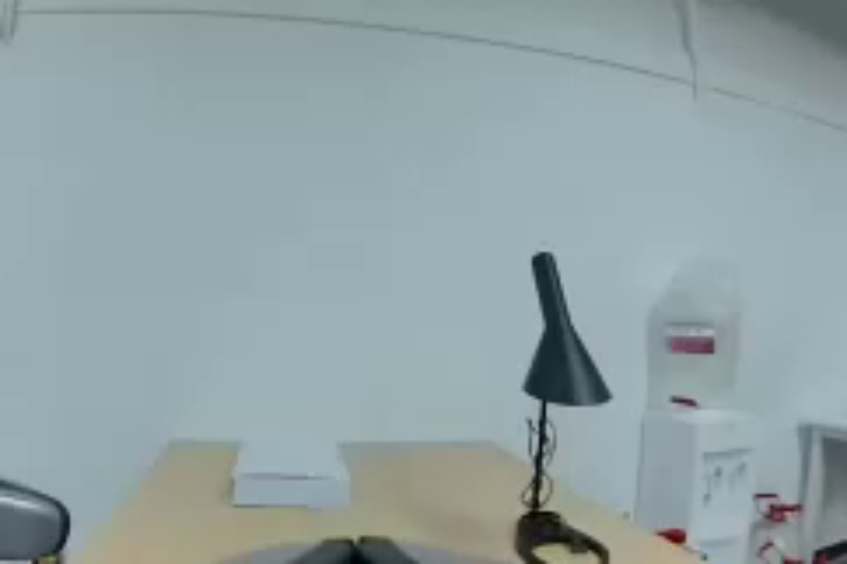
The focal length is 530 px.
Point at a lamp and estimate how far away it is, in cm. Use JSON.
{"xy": [561, 376], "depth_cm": 80.0}
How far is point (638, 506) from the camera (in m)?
1.758
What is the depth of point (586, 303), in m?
1.789
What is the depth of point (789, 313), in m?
1.959
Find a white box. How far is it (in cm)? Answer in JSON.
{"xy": [274, 474], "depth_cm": 103.6}
